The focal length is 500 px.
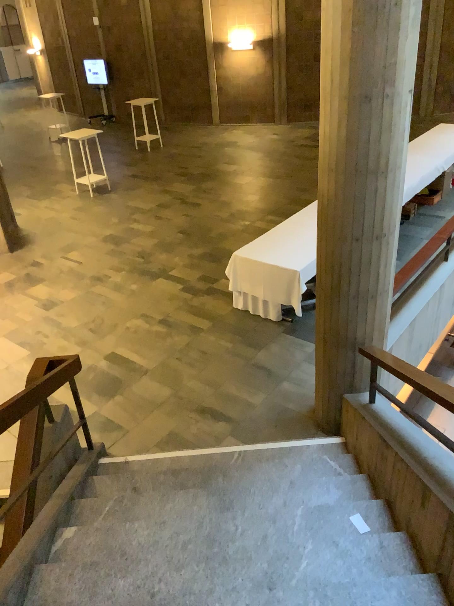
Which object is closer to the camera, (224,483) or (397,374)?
(397,374)

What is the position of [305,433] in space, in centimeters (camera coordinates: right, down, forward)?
(65, 112, 413)

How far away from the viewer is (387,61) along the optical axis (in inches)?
106

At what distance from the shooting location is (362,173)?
9.90ft

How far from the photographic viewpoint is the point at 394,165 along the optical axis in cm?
302

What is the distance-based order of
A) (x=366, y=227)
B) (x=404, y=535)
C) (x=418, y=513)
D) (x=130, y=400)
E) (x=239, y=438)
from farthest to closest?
(x=130, y=400)
(x=239, y=438)
(x=366, y=227)
(x=404, y=535)
(x=418, y=513)

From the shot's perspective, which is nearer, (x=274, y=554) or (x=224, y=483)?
(x=274, y=554)

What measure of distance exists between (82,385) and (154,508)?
2144mm

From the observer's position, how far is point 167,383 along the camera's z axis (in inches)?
196

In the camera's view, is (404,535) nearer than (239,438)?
Yes

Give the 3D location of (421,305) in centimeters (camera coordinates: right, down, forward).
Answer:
(185, 8, 477)

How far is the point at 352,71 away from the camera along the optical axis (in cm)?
274

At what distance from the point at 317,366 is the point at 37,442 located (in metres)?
2.09

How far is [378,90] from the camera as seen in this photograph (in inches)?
109

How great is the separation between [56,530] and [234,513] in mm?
1050

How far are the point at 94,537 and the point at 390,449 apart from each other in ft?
5.71

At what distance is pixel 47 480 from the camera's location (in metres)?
3.47

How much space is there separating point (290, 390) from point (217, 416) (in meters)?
0.76

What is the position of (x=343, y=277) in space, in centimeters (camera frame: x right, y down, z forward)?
(79, -13, 339)

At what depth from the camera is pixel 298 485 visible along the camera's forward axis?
3258 millimetres

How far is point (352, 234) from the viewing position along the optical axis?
3.24m

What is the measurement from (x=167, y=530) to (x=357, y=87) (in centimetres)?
268

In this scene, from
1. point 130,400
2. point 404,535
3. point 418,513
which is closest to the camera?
point 418,513
